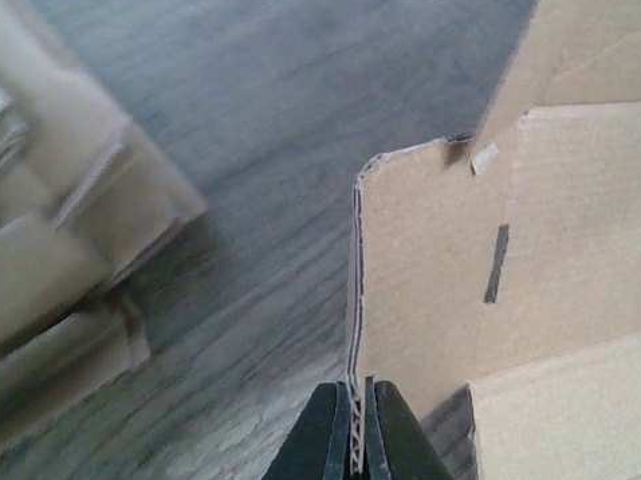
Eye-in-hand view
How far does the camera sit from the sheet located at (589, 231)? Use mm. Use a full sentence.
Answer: The sheet located at (589, 231) has a depth from the camera of 173 millimeters.
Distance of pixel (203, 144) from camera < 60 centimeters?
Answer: yes
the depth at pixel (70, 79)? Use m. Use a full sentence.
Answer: The z-distance from the camera to pixel (70, 79) is 0.287 meters.
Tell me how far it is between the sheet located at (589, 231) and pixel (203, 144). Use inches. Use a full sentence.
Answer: The real-world distance between the sheet located at (589, 231) and pixel (203, 144) is approximately 8.5 inches.
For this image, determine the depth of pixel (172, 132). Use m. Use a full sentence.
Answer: The distance between the lens and pixel (172, 132) is 0.312 meters.
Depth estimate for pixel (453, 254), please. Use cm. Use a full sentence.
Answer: Pixel (453, 254) appears at a camera distance of 15.0 centimeters.
